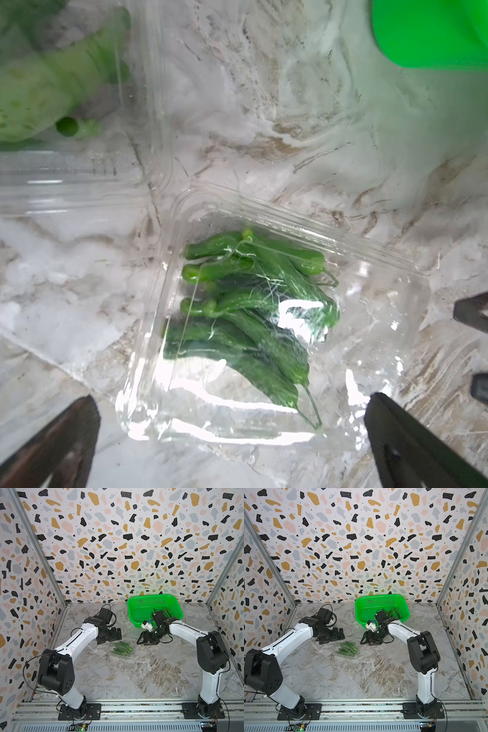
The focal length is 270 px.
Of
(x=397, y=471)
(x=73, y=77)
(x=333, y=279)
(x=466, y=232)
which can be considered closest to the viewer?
(x=397, y=471)

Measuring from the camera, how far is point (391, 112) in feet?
0.758

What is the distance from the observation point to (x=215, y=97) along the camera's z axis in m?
0.187

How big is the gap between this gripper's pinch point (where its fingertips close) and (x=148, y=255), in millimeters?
123

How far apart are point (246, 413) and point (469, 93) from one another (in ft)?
1.070

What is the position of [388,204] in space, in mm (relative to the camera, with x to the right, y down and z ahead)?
(125, -32, 245)

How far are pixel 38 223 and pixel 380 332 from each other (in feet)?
0.954

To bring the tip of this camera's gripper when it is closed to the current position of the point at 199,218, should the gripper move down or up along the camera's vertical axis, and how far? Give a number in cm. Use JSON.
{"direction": "up", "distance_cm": 7.0}

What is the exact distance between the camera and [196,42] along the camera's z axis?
0.587 feet

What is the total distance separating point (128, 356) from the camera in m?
0.195

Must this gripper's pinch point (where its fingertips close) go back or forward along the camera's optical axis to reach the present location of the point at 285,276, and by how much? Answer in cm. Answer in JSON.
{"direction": "forward", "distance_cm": 10.6}

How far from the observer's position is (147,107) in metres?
0.176

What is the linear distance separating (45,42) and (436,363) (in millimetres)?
405

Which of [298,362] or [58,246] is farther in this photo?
[298,362]

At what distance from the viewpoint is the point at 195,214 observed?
195 millimetres

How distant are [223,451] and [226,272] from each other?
15.5cm

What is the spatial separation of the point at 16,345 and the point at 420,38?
320 millimetres

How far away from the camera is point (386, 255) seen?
0.252 metres

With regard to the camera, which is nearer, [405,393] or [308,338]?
[308,338]

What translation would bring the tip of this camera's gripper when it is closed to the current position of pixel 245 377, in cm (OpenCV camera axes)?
(0.4, 4.2, 11.2)

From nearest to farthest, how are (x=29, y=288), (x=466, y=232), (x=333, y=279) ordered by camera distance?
(x=29, y=288)
(x=333, y=279)
(x=466, y=232)

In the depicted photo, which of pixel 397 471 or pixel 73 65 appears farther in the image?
pixel 73 65

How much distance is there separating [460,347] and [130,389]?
335 mm

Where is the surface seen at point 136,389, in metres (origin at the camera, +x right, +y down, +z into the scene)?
(-0.082, 0.103, 0.201)

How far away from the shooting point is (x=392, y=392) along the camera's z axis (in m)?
0.281

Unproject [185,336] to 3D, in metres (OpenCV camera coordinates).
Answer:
(-0.044, 0.064, 0.200)

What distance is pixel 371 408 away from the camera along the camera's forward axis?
9.2 centimetres
